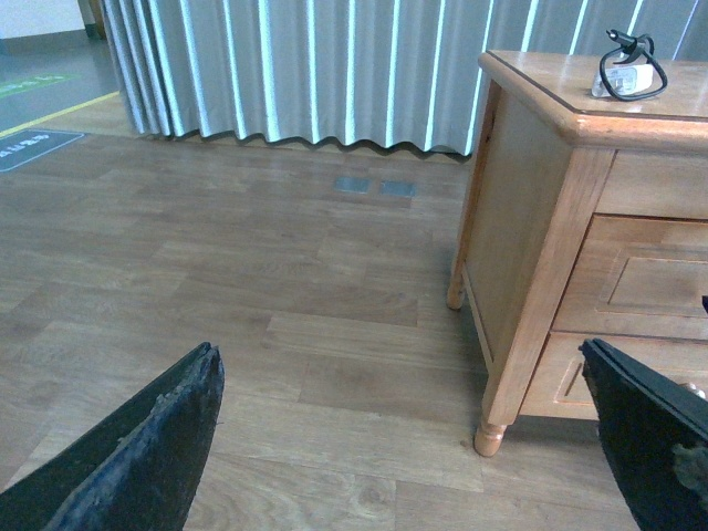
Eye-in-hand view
- Distance from camera to pixel <252, 184>: does it exceed 0.9 metres?
= yep
- From the camera, how far is the white charger at pixel <627, 81> (m)? Leave out the unit.
= 0.41
- Depth to pixel <330, 205>, please. (in m) Leave out the unit.
= 1.50
